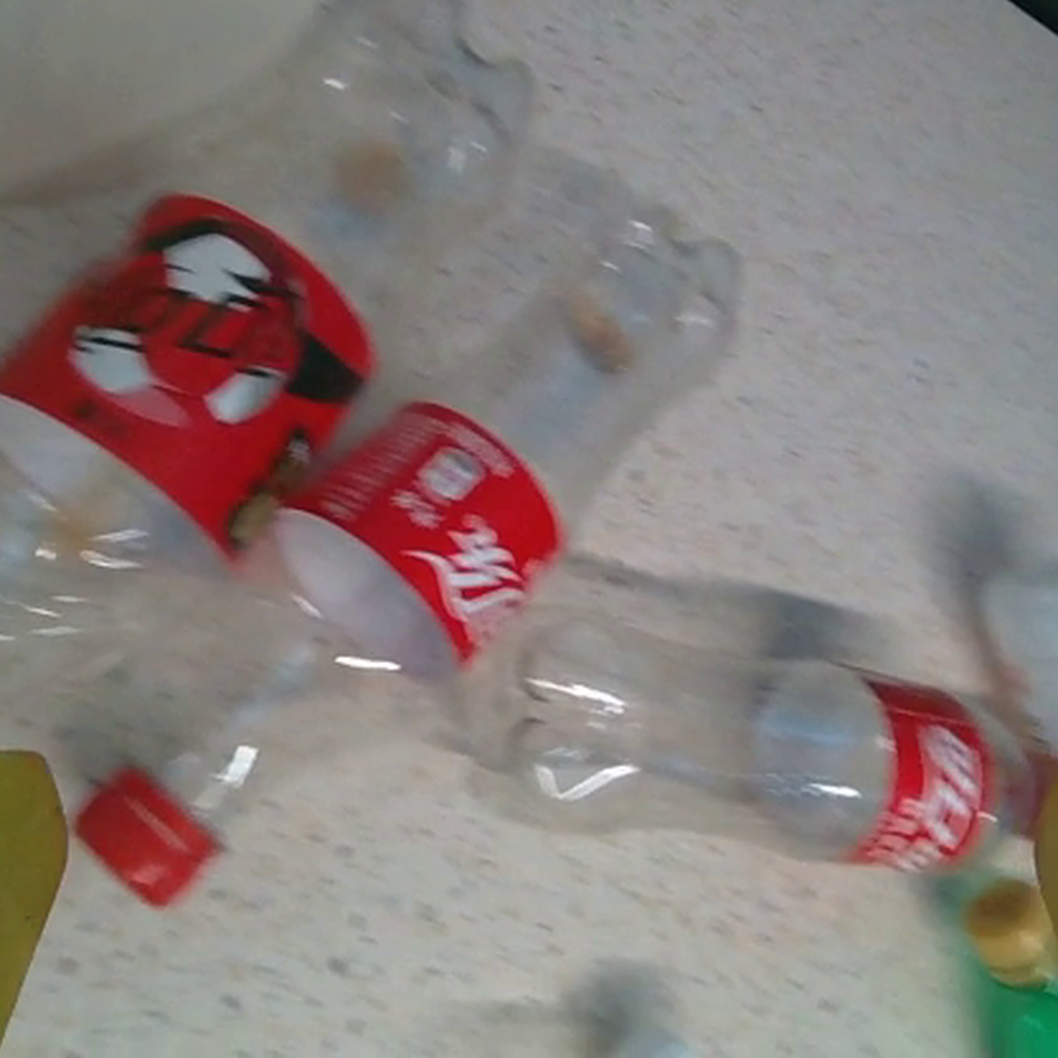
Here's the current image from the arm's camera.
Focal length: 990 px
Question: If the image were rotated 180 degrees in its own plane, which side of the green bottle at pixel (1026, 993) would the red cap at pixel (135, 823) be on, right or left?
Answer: right

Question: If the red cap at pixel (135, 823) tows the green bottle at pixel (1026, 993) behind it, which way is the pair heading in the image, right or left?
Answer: left

